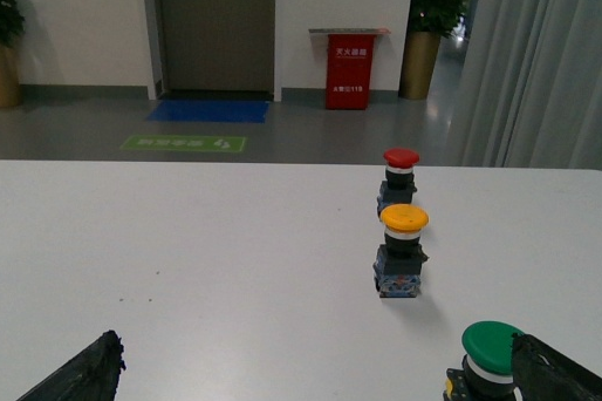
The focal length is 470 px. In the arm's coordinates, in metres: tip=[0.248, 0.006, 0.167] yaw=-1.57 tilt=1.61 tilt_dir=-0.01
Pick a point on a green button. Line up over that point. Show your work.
Green button: at (487, 383)
Where the gripper would land: below the picture
Error right in the picture ≈ 0.101 m
Error up in the picture ≈ 0.098 m
Picture right, in the arm's axes = (cos(yaw), sin(yaw)) = (cos(-1.57), sin(-1.57)) = (0.001, -1.000)
Picture up, in the arm's axes = (-sin(yaw), cos(yaw)) = (1.000, 0.001)
Move = error right × picture right + error up × picture up = 0.101 × (0.001, -1.000) + 0.098 × (1.000, 0.001) = (0.098, -0.101) m
Goal = tip + move = (0.248, 0.006) + (0.098, -0.101) = (0.346, -0.095) m
Length of the move = √(0.098² + (-0.101)²) = 0.141 m
Lined up already (within 0.02 m)? 0.141 ≥ 0.02, so no
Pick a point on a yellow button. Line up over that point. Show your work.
Yellow button: at (401, 247)
Where the gripper would land: below the picture
Error right in the picture ≈ 0.093 m
Error up in the picture ≈ 0.248 m
Picture right, in the arm's axes = (cos(yaw), sin(yaw)) = (cos(-1.57), sin(-1.57)) = (0.001, -1.000)
Picture up, in the arm's axes = (-sin(yaw), cos(yaw)) = (1.000, 0.001)
Move = error right × picture right + error up × picture up = 0.093 × (0.001, -1.000) + 0.248 × (1.000, 0.001) = (0.248, -0.093) m
Goal = tip + move = (0.248, 0.006) + (0.248, -0.093) = (0.496, -0.087) m
Length of the move = √(0.248² + (-0.093)²) = 0.265 m
Lined up already (within 0.02 m)? 0.265 ≥ 0.02, so no
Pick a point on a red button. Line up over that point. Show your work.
Red button: at (398, 177)
Where the gripper would land: below the picture
Error right in the picture ≈ 0.125 m
Error up in the picture ≈ 0.388 m
Picture right, in the arm's axes = (cos(yaw), sin(yaw)) = (cos(-1.57), sin(-1.57)) = (0.001, -1.000)
Picture up, in the arm's axes = (-sin(yaw), cos(yaw)) = (1.000, 0.001)
Move = error right × picture right + error up × picture up = 0.125 × (0.001, -1.000) + 0.388 × (1.000, 0.001) = (0.388, -0.125) m
Goal = tip + move = (0.248, 0.006) + (0.388, -0.125) = (0.636, -0.119) m
Length of the move = √(0.388² + (-0.125)²) = 0.408 m
Lined up already (within 0.02 m)? 0.408 ≥ 0.02, so no
